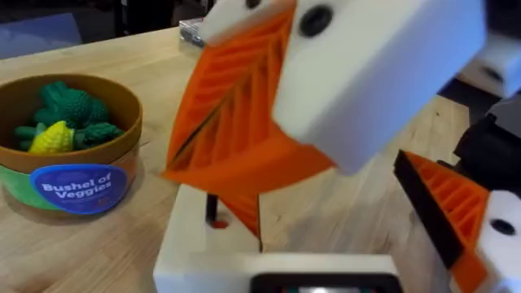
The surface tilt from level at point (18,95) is 78°.
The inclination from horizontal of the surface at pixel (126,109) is 79°.
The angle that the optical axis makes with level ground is 36°.
